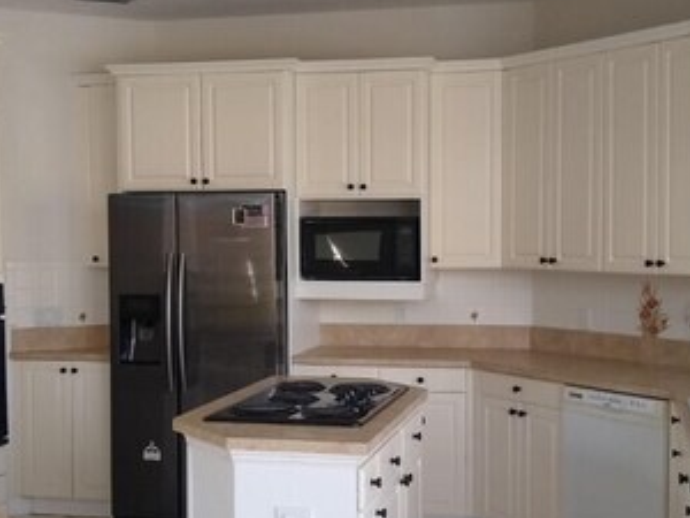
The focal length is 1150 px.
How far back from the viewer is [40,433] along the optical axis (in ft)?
19.6

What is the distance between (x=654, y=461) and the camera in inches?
181

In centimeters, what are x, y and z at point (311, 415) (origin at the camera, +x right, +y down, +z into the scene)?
(-10, 48, 353)

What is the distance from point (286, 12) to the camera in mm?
6320

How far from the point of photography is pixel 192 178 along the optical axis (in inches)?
233

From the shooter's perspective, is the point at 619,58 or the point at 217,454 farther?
the point at 619,58

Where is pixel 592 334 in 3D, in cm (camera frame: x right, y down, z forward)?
(121, 37, 568)

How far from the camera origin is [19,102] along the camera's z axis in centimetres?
626

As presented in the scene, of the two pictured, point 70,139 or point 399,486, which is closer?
point 399,486

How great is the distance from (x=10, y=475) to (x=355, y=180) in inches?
92.5

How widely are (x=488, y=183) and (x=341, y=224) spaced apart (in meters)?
0.77

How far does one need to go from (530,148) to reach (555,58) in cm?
44

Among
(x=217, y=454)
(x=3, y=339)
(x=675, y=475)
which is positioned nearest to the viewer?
(x=217, y=454)

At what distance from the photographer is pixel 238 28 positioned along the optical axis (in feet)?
21.1

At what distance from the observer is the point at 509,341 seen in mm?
6066

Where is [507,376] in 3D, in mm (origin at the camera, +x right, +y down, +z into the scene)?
(751, 545, 5335)

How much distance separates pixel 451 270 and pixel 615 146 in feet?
4.20

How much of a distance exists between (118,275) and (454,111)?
1.88 m

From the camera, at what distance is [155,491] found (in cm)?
576

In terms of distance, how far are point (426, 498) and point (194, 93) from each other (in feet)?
7.70

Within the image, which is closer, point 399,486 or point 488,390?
point 399,486

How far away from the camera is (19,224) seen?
20.5 ft

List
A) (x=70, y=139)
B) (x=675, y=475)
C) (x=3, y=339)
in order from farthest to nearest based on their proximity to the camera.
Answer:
(x=70, y=139), (x=3, y=339), (x=675, y=475)
